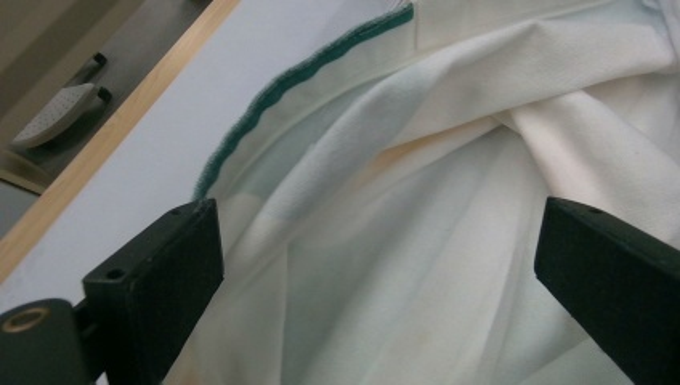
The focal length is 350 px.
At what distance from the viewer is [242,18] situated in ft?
1.276

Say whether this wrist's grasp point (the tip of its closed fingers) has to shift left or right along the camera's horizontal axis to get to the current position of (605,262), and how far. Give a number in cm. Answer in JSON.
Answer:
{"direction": "right", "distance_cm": 4.6}

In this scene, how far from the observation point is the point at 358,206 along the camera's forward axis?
0.221 m

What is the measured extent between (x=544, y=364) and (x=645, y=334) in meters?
0.103

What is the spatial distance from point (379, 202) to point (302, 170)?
86 millimetres

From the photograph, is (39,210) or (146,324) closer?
(146,324)

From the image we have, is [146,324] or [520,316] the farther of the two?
[520,316]

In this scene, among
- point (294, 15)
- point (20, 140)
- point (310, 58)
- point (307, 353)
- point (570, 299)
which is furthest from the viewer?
point (20, 140)

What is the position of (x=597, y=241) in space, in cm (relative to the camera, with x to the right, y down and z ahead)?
(5.6, 1.1, 7.5)

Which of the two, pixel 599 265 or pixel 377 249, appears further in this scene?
pixel 377 249

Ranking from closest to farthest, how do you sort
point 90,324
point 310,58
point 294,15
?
point 90,324 → point 310,58 → point 294,15

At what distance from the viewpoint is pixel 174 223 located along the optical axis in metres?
0.081

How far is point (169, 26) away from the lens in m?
1.692

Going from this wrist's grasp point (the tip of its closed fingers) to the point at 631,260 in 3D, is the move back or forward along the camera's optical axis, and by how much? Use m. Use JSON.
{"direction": "back", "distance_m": 0.046}

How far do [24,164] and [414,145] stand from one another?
1726mm

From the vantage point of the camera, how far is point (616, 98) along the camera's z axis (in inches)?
7.10

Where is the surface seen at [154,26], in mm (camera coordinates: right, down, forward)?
(-934, -840, 1749)

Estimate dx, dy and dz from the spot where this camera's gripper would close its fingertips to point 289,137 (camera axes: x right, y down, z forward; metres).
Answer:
(-0.035, -0.033, 0.058)

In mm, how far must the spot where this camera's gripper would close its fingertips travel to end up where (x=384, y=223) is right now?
106

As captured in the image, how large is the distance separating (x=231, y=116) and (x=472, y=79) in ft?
0.717

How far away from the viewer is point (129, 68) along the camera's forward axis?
1632 millimetres

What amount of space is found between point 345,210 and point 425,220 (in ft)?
0.163

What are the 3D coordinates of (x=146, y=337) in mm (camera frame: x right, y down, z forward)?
(-35, 27, 63)

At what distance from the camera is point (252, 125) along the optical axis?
14.4 cm

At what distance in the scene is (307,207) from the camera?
149 mm

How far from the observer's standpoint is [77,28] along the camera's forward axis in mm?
1108

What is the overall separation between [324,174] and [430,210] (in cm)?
8.9
